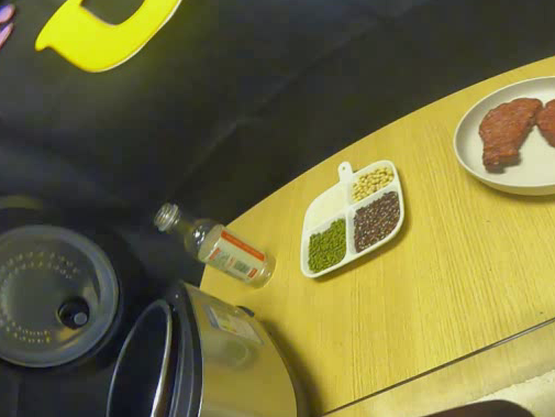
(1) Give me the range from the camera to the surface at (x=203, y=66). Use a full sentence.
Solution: The camera is separated from the surface at (x=203, y=66) by 564 millimetres.
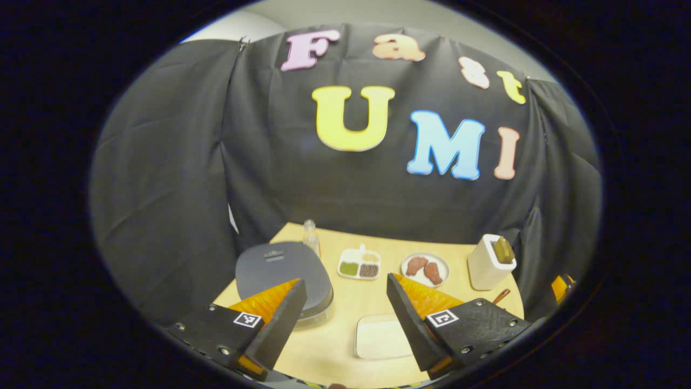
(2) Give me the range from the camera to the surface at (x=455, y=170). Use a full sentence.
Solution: The camera is separated from the surface at (x=455, y=170) by 659 millimetres.
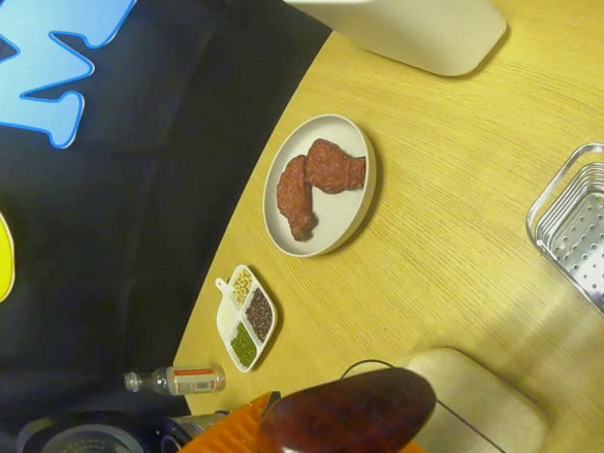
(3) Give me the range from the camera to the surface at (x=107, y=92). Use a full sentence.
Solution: The camera is separated from the surface at (x=107, y=92) by 465 millimetres.
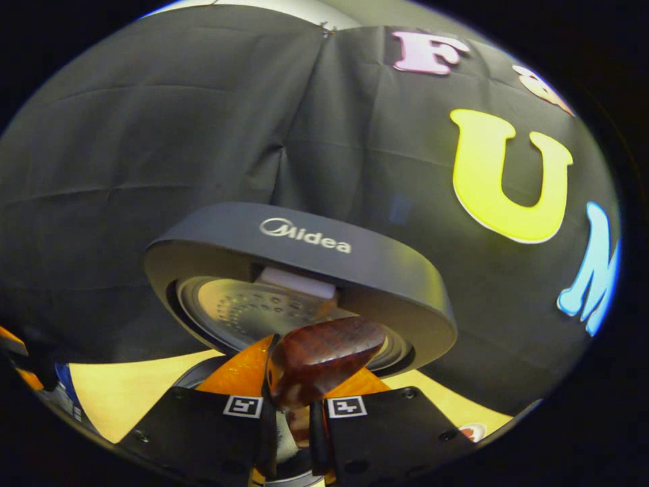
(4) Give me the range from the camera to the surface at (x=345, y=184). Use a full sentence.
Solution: The camera is separated from the surface at (x=345, y=184) by 690 millimetres.
